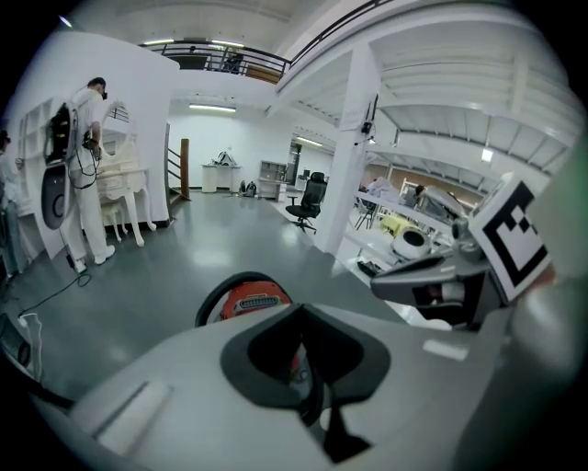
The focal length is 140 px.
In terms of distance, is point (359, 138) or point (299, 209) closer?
point (359, 138)

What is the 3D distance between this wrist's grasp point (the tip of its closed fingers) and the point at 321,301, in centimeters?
95.3

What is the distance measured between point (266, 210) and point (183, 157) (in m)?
2.147

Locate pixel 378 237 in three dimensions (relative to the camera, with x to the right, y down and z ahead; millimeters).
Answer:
(897, 35, 1427)

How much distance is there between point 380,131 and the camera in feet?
10.501

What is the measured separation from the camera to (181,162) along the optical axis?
7.151 feet

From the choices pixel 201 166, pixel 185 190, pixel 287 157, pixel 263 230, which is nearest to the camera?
pixel 263 230

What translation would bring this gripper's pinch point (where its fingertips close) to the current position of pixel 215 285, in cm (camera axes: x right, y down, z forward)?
(-61.5, 31.8, 77.7)

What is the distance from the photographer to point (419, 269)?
0.443ft

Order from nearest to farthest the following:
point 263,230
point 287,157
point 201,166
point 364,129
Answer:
point 364,129, point 263,230, point 201,166, point 287,157

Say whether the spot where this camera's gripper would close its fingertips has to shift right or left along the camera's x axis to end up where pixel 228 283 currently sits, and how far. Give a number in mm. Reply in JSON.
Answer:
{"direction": "left", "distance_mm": 238}

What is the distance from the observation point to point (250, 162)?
4032 mm

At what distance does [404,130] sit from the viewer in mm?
1141

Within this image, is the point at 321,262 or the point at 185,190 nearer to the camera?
the point at 321,262

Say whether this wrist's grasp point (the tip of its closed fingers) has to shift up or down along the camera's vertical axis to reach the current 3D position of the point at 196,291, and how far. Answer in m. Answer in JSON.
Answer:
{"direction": "down", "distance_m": 0.339}

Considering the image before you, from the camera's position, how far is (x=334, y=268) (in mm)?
1346

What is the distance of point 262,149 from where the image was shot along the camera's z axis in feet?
13.285

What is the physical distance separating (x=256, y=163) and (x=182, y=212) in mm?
3049

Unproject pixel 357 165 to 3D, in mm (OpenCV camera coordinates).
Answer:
(557, -658, 1171)

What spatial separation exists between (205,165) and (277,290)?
404.9cm

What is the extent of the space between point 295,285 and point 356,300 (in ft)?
1.656

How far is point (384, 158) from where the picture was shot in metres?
1.242

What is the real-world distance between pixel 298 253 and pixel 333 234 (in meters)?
0.438

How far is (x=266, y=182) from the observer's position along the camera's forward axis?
4.569 meters

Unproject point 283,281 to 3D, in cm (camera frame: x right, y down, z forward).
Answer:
(-12.3, 37.1, 107.1)

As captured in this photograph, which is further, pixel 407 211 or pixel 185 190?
pixel 185 190

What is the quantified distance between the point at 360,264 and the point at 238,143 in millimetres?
4564
